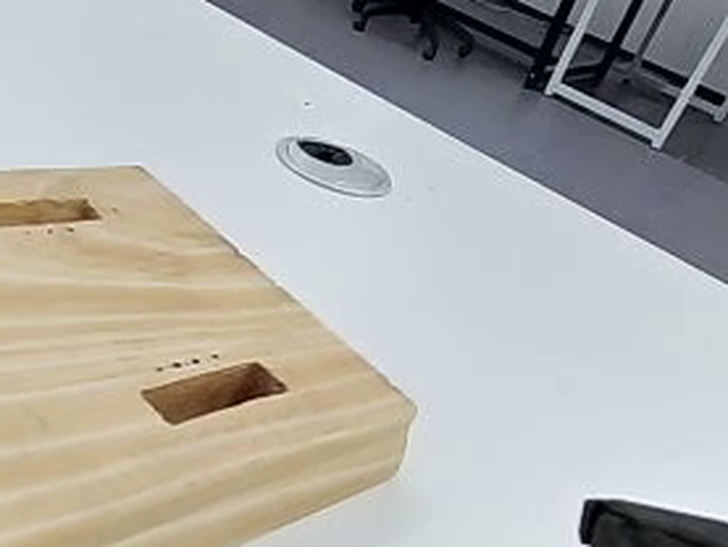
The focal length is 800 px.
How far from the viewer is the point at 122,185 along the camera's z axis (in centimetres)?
26.6

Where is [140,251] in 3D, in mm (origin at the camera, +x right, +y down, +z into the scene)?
(-66, -6, 235)

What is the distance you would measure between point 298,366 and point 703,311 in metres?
0.261

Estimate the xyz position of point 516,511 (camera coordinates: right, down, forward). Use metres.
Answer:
(0.044, 0.068, 0.224)

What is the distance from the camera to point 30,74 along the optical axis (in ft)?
1.254

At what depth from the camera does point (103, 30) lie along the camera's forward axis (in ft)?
1.519

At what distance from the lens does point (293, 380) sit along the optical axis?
0.666ft

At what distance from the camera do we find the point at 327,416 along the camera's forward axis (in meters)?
0.195

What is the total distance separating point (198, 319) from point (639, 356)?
203 millimetres

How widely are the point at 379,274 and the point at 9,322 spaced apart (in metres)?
0.171

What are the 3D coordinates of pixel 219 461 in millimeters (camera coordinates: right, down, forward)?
(-32, 41, 169)

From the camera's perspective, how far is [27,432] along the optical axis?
15.7cm

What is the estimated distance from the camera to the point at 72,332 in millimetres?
191

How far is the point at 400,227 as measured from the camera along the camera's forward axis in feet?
1.234

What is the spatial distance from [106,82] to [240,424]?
275 millimetres

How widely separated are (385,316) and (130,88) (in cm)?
19.3

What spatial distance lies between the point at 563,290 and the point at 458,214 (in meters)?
0.067

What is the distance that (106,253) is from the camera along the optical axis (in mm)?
228
